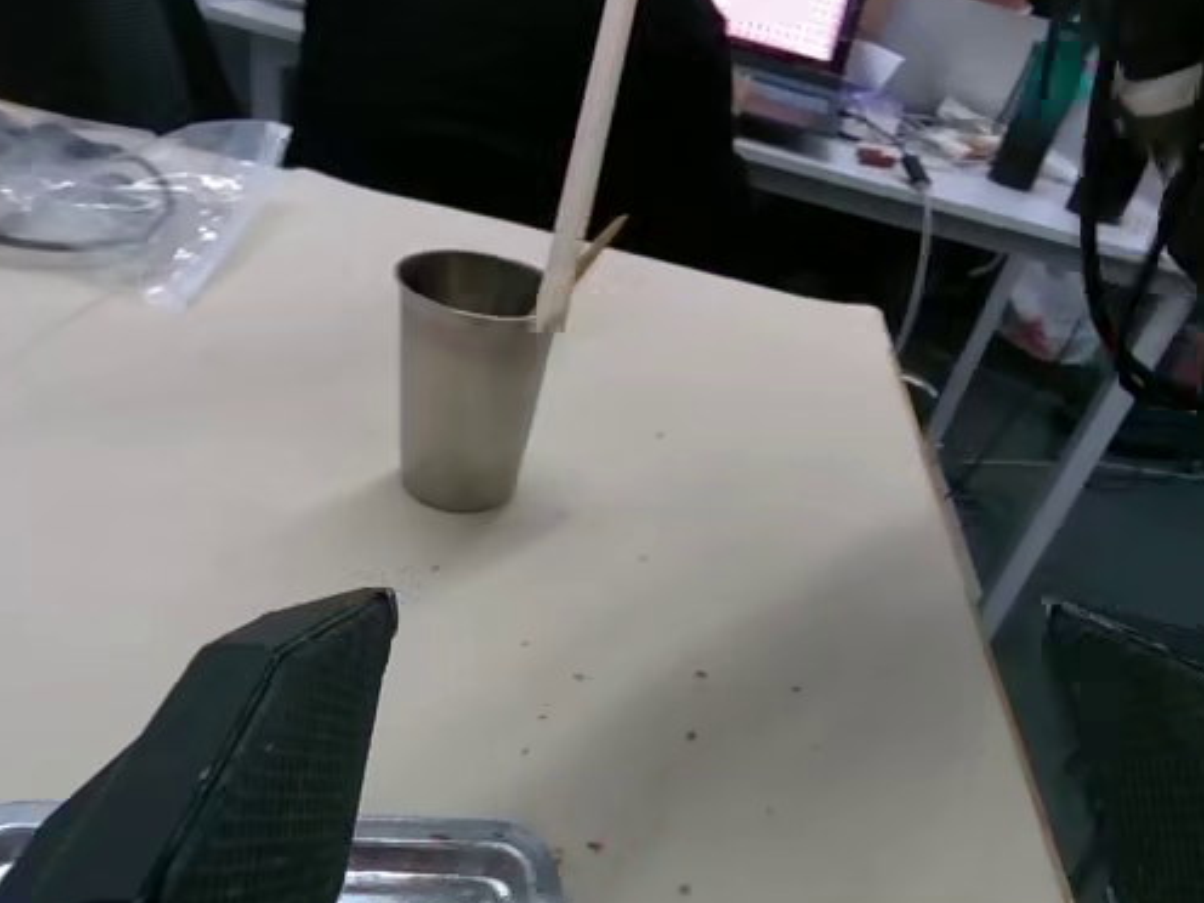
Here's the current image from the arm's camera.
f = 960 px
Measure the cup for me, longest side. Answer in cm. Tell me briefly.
Along its longest axis, the cup measures 10.1 centimeters.
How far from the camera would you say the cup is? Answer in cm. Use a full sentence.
The photo places the cup at a depth of 34.5 centimeters.
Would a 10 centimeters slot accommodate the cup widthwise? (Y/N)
Y
